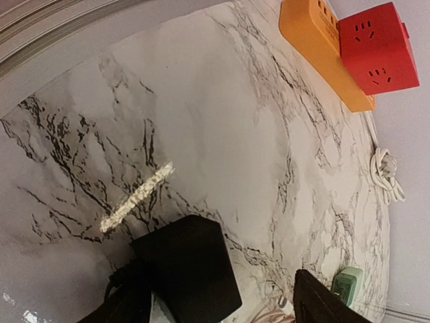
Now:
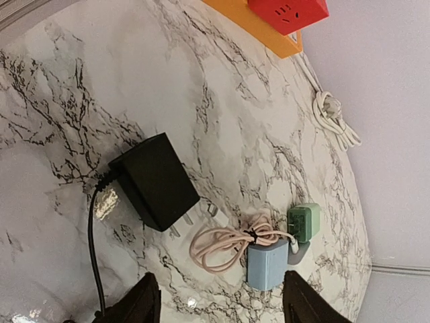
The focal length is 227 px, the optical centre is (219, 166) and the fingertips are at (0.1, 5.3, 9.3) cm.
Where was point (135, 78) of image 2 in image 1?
[219, 151]
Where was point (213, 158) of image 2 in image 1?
[285, 239]
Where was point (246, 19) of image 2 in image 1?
[333, 73]
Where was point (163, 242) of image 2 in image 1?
out of view
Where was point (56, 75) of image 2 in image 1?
[117, 144]
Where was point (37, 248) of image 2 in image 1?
out of view
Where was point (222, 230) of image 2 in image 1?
[277, 313]
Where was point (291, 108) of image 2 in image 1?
[354, 169]
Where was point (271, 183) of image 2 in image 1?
[327, 253]
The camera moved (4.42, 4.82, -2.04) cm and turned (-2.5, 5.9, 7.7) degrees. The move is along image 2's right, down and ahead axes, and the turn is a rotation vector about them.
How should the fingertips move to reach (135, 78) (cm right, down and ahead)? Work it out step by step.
Same point in image 1: (219, 151)
Lens distortion: too large to triangulate
Depth ≈ 14.2 cm
Right of the camera ≈ -5.8 cm
Down from the camera ≈ -6.1 cm
From the fingertips = (right, down, depth) - fingertips = (-5.8, -6.1, 14.2) - (0.1, 5.3, 9.3) = (-5.9, -11.4, 4.9) cm
Between the fingers? no
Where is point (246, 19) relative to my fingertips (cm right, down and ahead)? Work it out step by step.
Same point in image 1: (333, 73)
Lens distortion: too large to triangulate
Depth ≈ 20.9 cm
Right of the camera ≈ 2.9 cm
Down from the camera ≈ -15.7 cm
From the fingertips = (right, down, depth) - fingertips = (2.9, -15.7, 20.9) - (0.1, 5.3, 9.3) = (2.8, -21.0, 11.6) cm
Between the fingers? no
